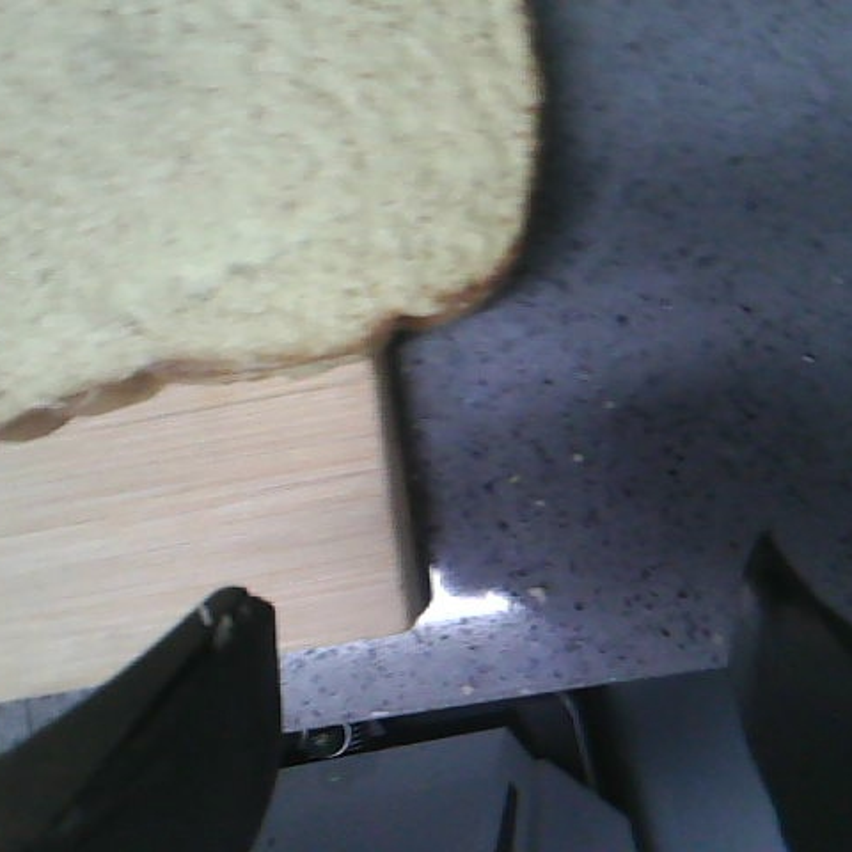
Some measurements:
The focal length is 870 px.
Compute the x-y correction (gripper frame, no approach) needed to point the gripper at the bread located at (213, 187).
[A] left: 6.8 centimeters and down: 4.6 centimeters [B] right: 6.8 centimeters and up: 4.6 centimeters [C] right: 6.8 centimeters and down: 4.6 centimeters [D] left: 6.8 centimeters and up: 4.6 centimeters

D

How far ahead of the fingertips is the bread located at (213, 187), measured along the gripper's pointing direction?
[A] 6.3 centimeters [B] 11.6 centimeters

B

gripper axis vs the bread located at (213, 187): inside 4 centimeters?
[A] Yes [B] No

B

